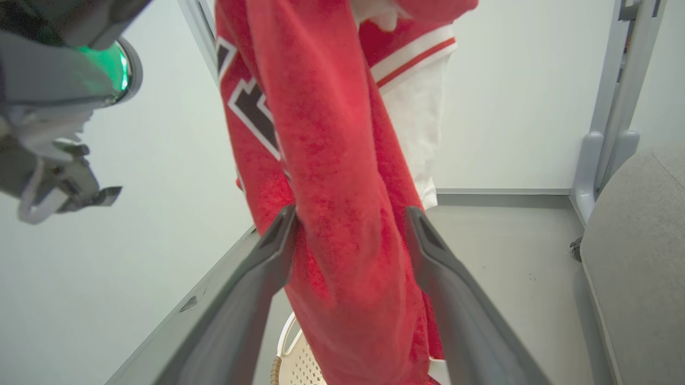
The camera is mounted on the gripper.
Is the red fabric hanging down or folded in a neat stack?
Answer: The red fabric is hanging down.
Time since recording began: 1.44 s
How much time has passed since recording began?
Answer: 1.44 s
Depth to the spot at pixel x=134, y=341, please. In centimetres, please. Return JSON.
Answer: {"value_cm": 56.6}
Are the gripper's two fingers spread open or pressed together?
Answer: The gripper is open, with its two fingers apart.
distance camera the basket seen at x=300, y=366
In centimetres, please. Return JSON.
Answer: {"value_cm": 42.0}
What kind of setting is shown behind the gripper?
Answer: An indoor space with pale walls and a grey floor
Q: distance between the spot at pixel x=592, y=371 and the basket seen at x=300, y=366? In centimetres, please. Return JSON.
Answer: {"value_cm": 47.0}
Which is further off, the spot at pixel x=166, y=112 or the spot at pixel x=551, y=339? Return JSON.
Answer: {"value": "spot at pixel x=166, y=112"}
